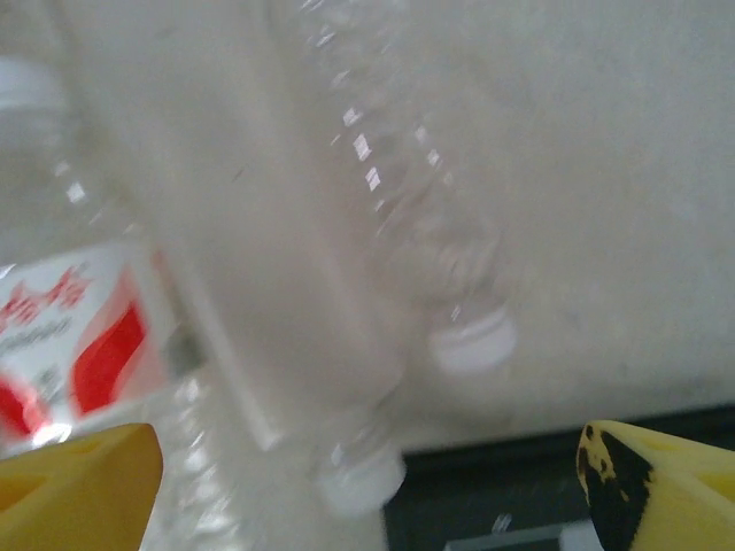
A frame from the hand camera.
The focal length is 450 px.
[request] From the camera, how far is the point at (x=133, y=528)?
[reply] 8.4 cm
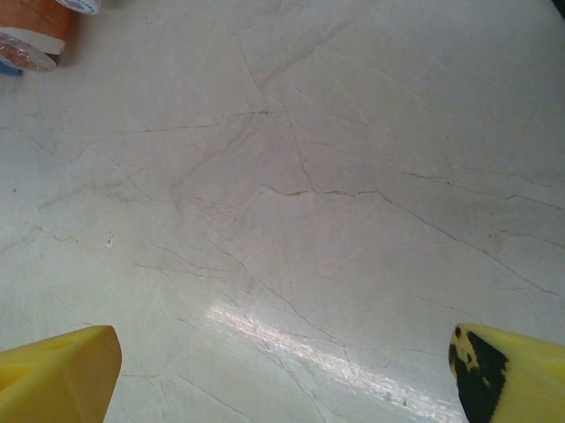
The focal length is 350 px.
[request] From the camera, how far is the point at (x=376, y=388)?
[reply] 18.2 cm
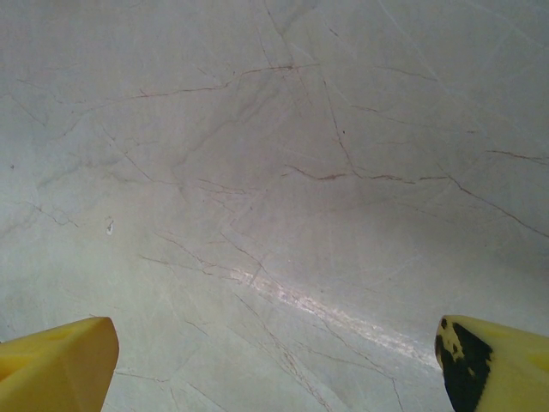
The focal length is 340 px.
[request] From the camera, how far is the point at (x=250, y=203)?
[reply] 16.9 cm
